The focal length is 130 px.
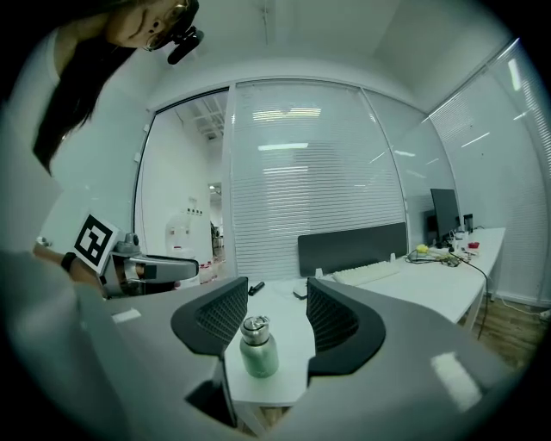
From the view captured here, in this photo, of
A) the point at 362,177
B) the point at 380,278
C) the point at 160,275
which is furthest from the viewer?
the point at 362,177

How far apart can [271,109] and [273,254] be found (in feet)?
3.417

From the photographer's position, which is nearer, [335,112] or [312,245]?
[312,245]

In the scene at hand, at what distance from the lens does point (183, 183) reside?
6.256ft

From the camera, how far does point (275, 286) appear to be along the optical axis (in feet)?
2.050

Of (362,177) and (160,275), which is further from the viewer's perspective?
(362,177)

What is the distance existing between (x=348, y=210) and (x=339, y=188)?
15.1cm

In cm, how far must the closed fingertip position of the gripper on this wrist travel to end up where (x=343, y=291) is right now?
6.2

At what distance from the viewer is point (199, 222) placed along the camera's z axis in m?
2.318

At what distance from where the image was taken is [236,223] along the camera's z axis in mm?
753

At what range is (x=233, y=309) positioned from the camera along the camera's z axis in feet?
0.299

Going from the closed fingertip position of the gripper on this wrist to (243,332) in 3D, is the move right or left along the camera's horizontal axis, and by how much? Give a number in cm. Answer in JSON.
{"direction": "left", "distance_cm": 4.9}

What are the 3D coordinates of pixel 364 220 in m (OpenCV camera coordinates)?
(0.573, 0.041, 0.737)

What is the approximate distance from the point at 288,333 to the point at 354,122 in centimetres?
134.2

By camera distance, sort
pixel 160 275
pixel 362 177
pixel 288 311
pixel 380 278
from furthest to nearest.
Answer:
pixel 362 177 → pixel 380 278 → pixel 288 311 → pixel 160 275

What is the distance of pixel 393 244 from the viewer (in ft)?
2.208

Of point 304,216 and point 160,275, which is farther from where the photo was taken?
point 304,216

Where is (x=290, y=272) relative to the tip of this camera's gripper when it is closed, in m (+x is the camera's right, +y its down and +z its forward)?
(0.097, 0.286, 0.610)

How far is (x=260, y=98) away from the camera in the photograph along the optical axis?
0.856 m

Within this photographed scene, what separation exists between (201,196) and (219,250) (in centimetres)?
156.9

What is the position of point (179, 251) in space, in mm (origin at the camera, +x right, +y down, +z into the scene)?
(-1253, 491, 1445)

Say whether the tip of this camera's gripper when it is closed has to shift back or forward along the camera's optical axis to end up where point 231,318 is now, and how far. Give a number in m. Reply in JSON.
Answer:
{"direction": "back", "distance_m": 0.020}

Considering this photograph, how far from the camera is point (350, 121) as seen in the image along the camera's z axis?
0.822 m

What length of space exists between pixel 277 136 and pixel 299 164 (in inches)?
10.19

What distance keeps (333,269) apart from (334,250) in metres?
0.110

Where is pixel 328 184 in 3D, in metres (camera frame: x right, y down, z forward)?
(0.332, -0.186, 0.767)

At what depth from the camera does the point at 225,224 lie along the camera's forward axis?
72.3 cm
